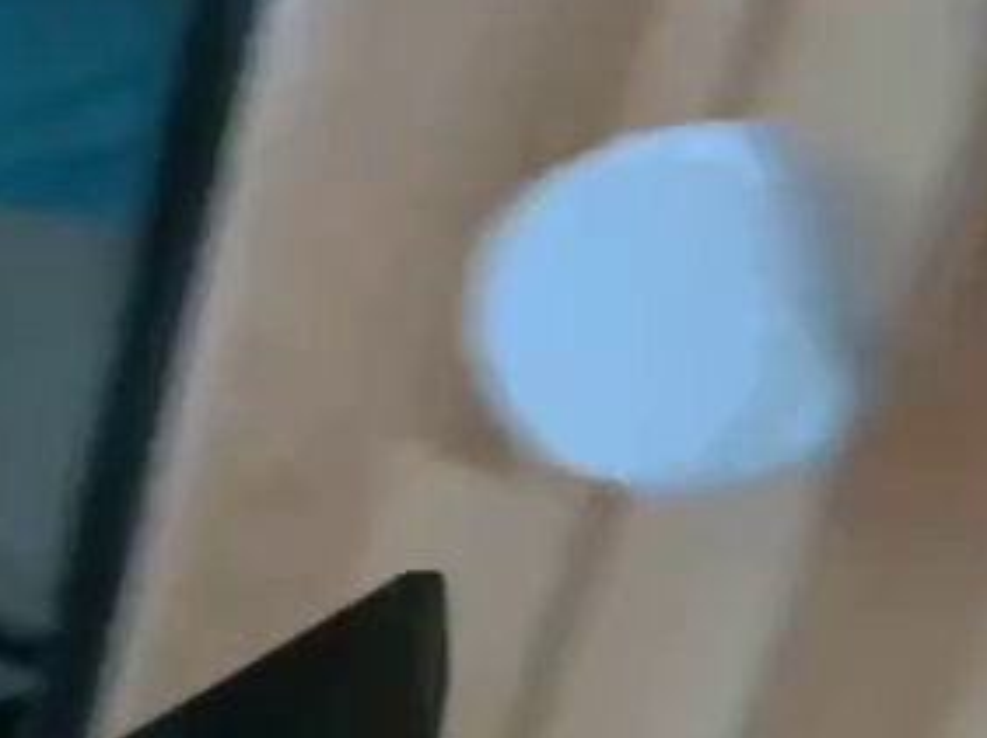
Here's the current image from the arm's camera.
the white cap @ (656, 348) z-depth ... 13.1 centimeters
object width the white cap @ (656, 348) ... 4.4 centimeters
